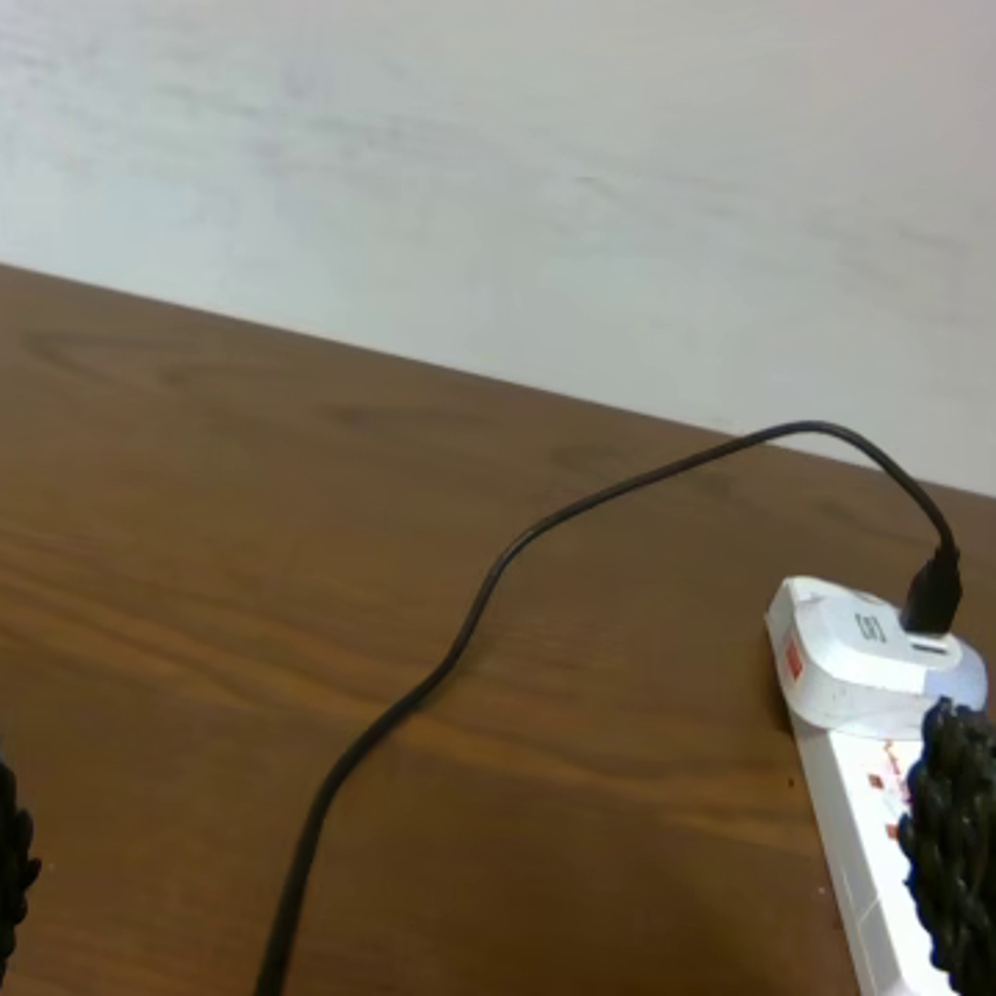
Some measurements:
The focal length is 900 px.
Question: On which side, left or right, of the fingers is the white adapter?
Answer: right

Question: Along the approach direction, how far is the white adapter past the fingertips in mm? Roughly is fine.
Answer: 192

